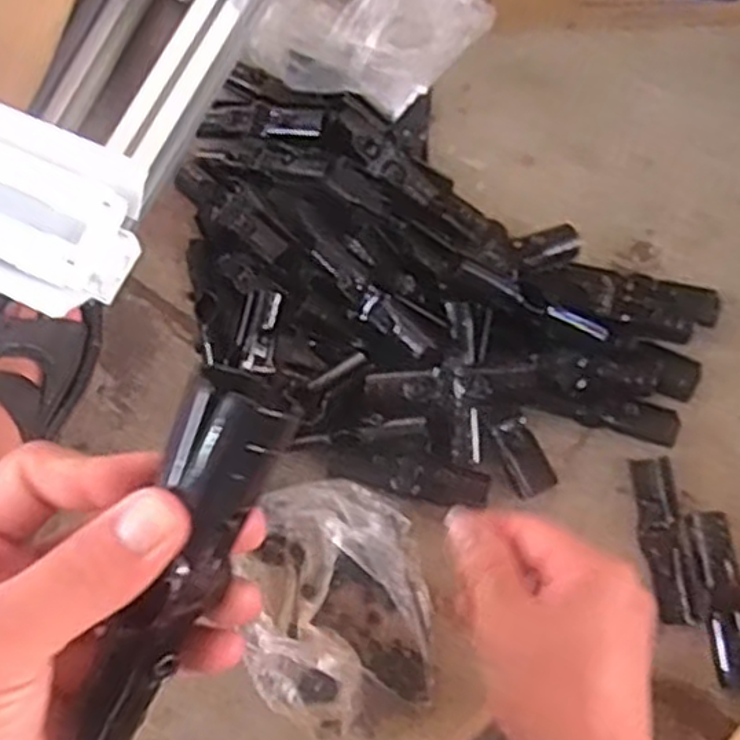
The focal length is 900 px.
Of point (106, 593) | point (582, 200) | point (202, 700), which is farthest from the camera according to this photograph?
point (582, 200)

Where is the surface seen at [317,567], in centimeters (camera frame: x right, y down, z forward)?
(-4.3, 15.8, 71.1)

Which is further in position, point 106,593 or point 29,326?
point 29,326

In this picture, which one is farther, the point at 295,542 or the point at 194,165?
the point at 194,165

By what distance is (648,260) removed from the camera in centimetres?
83.0

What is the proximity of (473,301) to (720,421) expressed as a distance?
232 mm

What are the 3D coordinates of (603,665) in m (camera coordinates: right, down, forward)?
(0.096, 0.123, 0.381)

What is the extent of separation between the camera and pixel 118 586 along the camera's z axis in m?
0.247

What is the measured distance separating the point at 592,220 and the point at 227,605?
64.7 cm

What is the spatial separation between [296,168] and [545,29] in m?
0.294

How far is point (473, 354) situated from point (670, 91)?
0.355 metres

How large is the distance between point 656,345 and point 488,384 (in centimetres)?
15.2

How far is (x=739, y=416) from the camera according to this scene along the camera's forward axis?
0.782m

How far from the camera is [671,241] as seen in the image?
0.835m

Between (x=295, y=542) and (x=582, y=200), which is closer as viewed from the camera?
(x=295, y=542)

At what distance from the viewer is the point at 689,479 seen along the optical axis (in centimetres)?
76.1

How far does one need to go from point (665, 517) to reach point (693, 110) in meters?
0.394

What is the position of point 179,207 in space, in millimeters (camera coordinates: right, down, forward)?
(-177, -151, 821)

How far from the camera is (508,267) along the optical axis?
0.760 m

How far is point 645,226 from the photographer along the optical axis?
841mm

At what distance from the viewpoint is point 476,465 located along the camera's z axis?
2.424 ft

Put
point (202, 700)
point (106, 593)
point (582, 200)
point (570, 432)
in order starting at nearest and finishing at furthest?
point (106, 593) → point (202, 700) → point (570, 432) → point (582, 200)

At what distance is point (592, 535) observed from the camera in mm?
724
